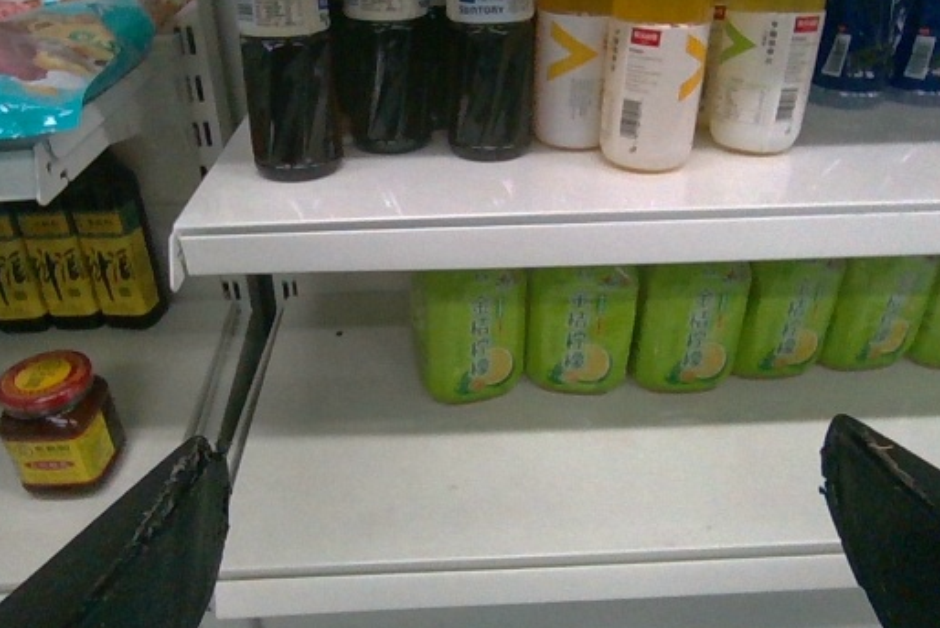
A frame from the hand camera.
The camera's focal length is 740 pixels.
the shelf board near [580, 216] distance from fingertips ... 390 millimetres.
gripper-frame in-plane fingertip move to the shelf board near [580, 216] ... Right by 76 millimetres and down by 134 millimetres.
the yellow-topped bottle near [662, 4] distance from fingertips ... 439 millimetres.
